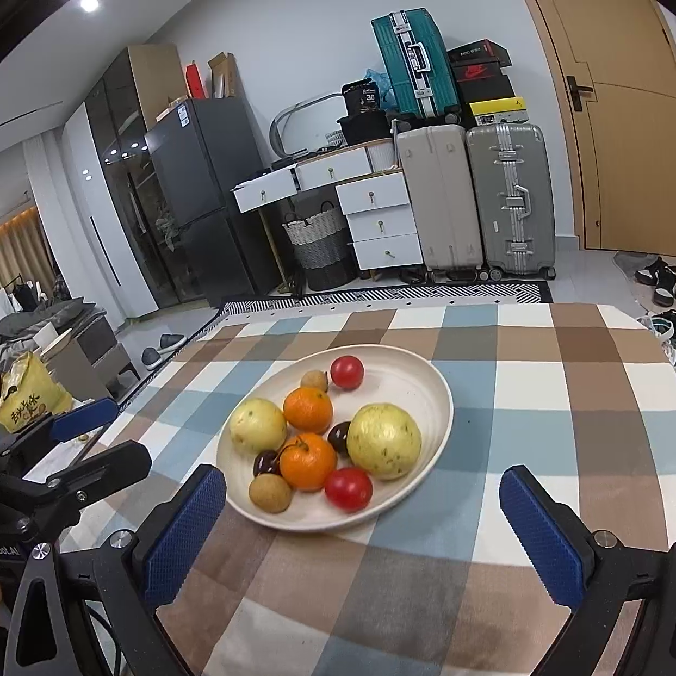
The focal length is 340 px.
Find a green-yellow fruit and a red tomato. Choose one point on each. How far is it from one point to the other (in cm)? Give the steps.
Green-yellow fruit: pixel (384, 440), depth ≈ 22.2 cm
Red tomato: pixel (348, 487), depth ≈ 22.0 cm
Difference across the image ≈ 4.1 cm
Depth difference = 22.2 - 22.0 = 0.2 cm
Straight-line distance = √(difference across the image² + depth difference²) = √(4.1² + 0.2²) = 4.1 cm
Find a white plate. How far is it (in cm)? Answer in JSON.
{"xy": [399, 376], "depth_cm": 33.8}
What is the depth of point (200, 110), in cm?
145.9
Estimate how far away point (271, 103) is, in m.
1.719
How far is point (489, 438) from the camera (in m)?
0.260
